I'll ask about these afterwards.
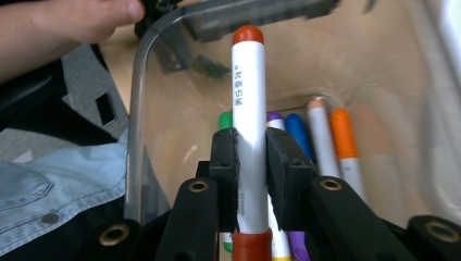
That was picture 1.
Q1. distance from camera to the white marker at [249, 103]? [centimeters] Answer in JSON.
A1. {"result_cm": 10}

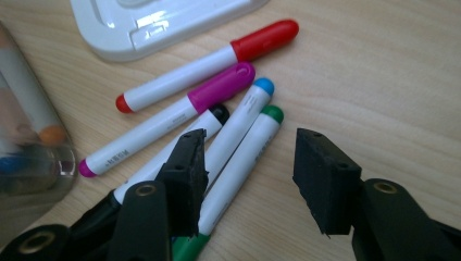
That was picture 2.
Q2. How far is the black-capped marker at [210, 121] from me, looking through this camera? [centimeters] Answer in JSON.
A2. {"result_cm": 15}

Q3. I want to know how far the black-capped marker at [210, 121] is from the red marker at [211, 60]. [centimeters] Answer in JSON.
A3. {"result_cm": 4}

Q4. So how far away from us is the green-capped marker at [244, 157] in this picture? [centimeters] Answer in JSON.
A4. {"result_cm": 15}

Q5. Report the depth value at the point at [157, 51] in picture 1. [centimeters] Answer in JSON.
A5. {"result_cm": 16}

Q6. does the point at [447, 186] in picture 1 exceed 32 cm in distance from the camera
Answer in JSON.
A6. {"result": false}

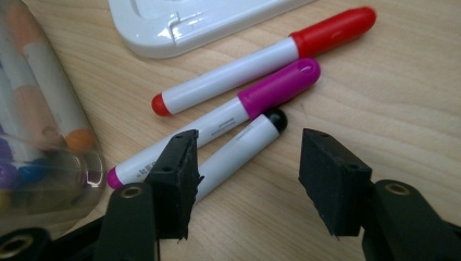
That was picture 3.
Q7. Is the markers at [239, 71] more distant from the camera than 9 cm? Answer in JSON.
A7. {"result": true}

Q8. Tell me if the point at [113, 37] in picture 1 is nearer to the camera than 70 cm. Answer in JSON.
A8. {"result": true}

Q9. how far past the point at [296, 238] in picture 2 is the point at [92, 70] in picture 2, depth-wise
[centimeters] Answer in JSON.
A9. {"result_cm": 4}

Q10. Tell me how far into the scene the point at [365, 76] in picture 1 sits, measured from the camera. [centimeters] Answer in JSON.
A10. {"result_cm": 23}

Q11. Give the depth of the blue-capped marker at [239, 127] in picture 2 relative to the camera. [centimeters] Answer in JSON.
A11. {"result_cm": 15}

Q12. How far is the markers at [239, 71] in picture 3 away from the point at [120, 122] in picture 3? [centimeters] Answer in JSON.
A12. {"result_cm": 9}

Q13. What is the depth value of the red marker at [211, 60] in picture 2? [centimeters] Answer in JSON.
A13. {"result_cm": 16}

